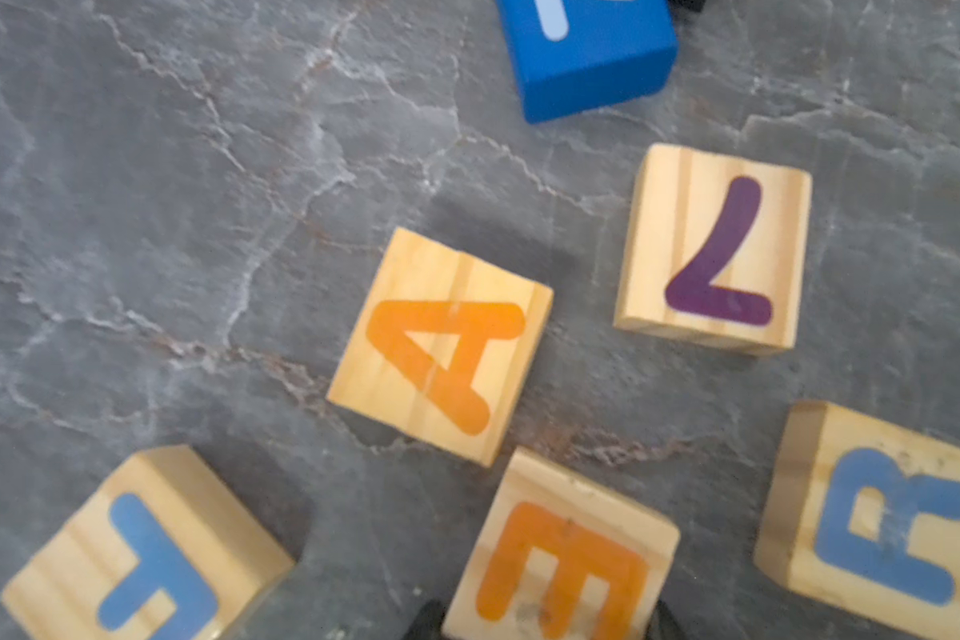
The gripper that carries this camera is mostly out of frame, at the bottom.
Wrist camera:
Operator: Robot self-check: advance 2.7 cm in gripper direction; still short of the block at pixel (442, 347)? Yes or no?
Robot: no
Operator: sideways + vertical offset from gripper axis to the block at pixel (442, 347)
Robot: left 1.6 cm, up 4.6 cm
